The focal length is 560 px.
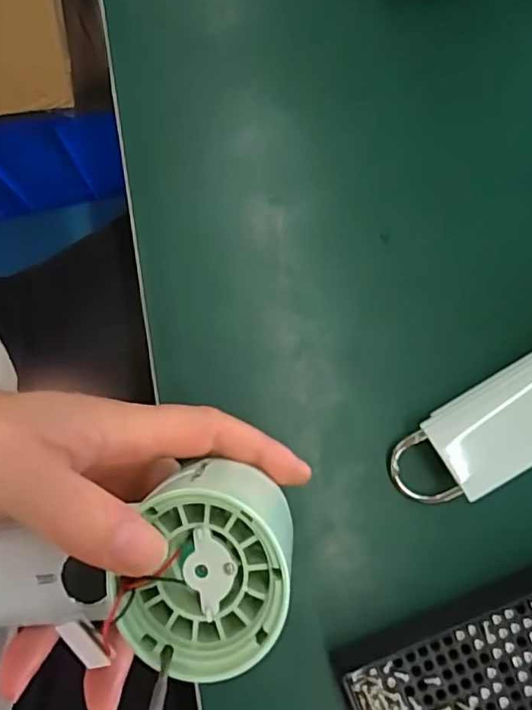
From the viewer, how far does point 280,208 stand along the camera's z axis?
0.967 feet

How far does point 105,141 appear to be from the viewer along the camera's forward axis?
863 mm

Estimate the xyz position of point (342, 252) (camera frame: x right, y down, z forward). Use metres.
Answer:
(0.041, -0.056, 0.302)

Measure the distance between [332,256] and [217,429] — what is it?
0.119 m

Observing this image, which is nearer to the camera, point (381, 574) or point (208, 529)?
point (208, 529)

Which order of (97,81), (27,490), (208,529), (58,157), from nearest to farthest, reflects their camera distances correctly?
(27,490) → (208,529) → (97,81) → (58,157)

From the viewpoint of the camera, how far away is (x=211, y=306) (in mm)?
298

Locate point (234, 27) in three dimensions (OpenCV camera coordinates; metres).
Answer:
(-0.018, -0.190, 0.306)

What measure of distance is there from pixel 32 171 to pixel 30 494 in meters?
0.863

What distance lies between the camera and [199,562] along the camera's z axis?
20.9 cm

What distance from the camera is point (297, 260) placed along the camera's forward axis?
29.7 cm

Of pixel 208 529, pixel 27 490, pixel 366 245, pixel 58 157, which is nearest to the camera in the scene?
pixel 27 490

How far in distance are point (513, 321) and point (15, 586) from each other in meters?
0.272

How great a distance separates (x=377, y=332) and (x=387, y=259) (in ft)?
0.135

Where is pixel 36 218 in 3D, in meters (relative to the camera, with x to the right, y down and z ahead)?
(-0.450, -0.267, 1.042)

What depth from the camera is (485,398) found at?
0.265 m

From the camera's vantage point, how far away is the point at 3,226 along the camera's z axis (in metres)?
1.050

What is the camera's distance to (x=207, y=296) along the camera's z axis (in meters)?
0.298

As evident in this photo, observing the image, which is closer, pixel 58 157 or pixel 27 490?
pixel 27 490

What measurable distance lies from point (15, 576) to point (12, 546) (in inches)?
0.42

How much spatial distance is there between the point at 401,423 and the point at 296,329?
0.232 feet

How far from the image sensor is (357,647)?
0.909 ft

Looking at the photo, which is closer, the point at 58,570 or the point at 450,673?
the point at 58,570
